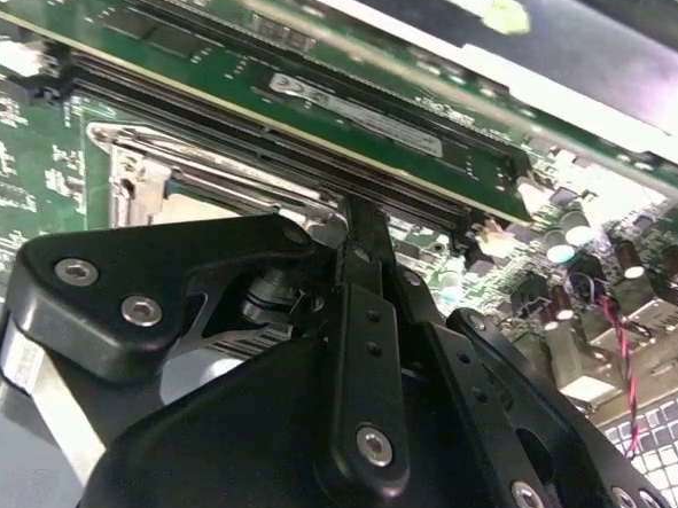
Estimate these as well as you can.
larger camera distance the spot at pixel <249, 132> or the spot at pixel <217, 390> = the spot at pixel <249, 132>
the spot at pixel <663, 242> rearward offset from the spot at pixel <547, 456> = 2.4 in
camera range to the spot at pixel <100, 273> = 2.9 in
